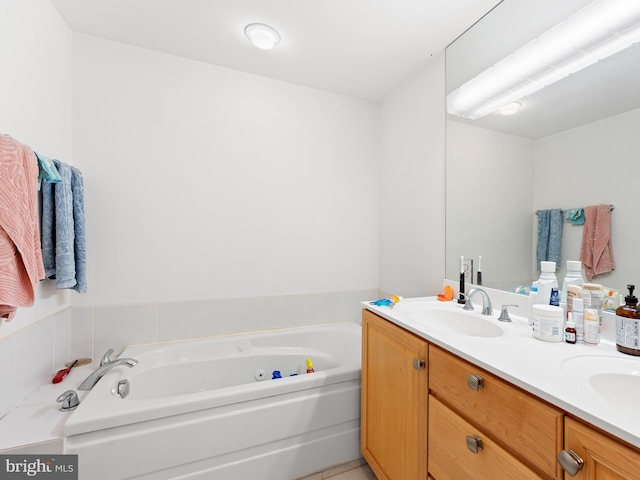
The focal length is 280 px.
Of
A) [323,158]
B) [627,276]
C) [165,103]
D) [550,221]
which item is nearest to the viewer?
[627,276]

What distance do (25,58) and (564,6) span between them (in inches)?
90.4

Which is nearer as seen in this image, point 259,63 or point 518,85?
point 518,85

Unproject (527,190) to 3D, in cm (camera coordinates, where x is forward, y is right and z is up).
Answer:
(124, 94, 22)

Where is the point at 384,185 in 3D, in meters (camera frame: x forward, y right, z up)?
(2.27, 0.53, 0.45)

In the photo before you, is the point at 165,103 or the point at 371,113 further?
the point at 371,113

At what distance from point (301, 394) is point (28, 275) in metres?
1.20

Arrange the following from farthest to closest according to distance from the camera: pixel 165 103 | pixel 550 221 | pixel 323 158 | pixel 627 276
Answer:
pixel 323 158 → pixel 165 103 → pixel 550 221 → pixel 627 276

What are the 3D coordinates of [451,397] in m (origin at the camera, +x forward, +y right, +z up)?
(0.87, 0.42, -0.50)

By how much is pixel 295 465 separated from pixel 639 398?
136cm

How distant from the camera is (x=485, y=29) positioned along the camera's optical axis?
1415 millimetres

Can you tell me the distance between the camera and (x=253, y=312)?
6.54ft

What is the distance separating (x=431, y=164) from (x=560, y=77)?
0.73m

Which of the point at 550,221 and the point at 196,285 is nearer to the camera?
the point at 550,221

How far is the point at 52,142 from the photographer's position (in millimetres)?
1418

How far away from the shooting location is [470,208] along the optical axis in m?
1.52

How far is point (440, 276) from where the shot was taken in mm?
1700

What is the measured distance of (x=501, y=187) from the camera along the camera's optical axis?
136 cm

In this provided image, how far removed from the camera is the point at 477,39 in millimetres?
1461

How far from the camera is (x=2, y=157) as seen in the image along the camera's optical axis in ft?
2.92

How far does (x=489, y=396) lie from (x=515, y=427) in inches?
3.2

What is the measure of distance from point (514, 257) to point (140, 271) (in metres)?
2.10

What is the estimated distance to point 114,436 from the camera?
3.62 feet
